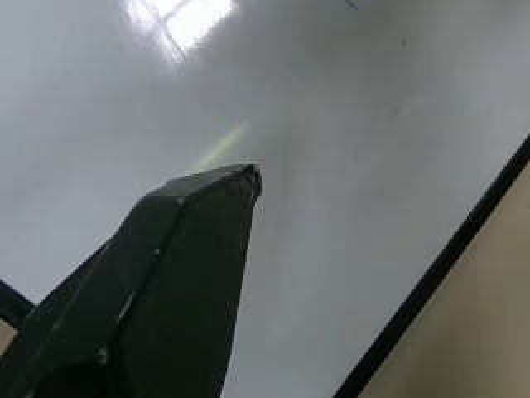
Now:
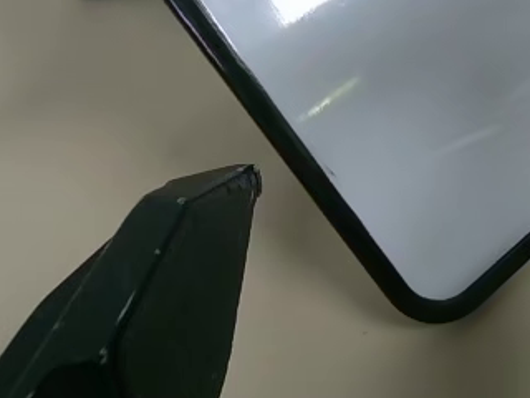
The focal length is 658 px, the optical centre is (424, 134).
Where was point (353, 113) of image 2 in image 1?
hidden
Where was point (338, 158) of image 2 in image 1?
hidden
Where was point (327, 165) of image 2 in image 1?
hidden
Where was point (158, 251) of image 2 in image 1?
on the gripper
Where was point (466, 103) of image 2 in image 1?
hidden
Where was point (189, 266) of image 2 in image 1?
on the gripper
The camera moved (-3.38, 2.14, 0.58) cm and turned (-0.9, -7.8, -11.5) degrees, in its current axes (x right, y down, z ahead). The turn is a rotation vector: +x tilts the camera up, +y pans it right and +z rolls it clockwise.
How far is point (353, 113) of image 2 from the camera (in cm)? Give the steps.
Same point in image 1: hidden, so can't triangulate
Estimated depth ≈ 13.5 cm
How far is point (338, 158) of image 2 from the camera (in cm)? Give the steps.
Same point in image 1: hidden, so can't triangulate
Estimated depth ≈ 13.4 cm
